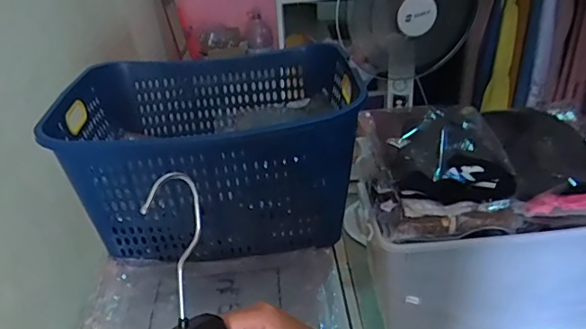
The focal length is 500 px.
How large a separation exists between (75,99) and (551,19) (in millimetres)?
1973

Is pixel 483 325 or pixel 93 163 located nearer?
pixel 93 163

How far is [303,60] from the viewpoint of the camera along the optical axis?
1.113 m

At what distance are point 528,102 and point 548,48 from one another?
24.1cm

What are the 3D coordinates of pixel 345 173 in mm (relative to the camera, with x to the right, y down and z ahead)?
(90, 16, 855)

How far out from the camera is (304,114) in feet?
3.740

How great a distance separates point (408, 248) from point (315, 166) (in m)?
0.260

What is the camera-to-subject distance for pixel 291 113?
113.9cm

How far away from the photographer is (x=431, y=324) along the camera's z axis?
3.559ft

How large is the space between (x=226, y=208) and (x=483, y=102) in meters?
1.776

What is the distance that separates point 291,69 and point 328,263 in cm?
46.4

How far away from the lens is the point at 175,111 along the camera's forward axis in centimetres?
116.2

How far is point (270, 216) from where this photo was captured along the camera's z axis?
90.6cm

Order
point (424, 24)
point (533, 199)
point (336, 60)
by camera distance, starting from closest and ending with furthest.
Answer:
point (533, 199) → point (336, 60) → point (424, 24)

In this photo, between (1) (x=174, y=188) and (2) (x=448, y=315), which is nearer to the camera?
(1) (x=174, y=188)

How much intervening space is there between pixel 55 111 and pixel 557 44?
6.596ft

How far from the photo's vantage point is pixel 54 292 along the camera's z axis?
4.923ft

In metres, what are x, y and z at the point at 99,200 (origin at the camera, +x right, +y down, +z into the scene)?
(-0.330, 0.060, 0.852)

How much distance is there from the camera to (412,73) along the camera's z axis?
5.614ft

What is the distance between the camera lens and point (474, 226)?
0.968 m

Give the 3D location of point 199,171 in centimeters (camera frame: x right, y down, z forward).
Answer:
(-15.4, 1.1, 81.9)

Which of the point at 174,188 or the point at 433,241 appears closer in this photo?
the point at 174,188

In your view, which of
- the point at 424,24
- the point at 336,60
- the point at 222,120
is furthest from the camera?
the point at 424,24
